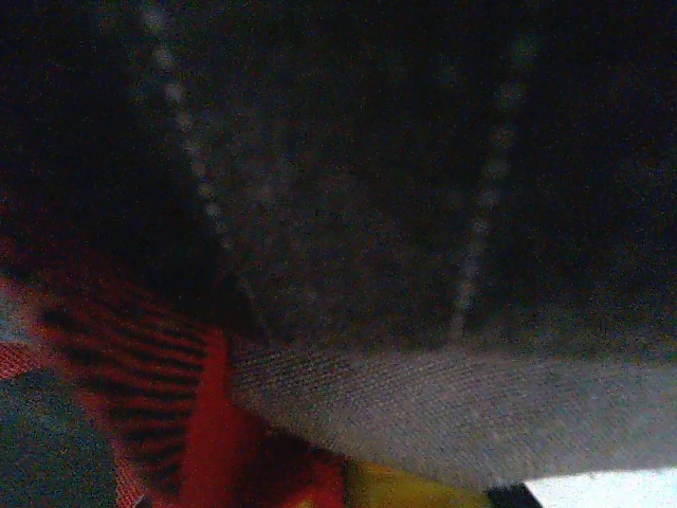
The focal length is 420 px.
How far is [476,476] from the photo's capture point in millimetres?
57

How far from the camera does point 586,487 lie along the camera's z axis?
0.296 feet

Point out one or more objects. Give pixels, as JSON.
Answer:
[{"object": "dark folded shirt", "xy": [349, 212]}]
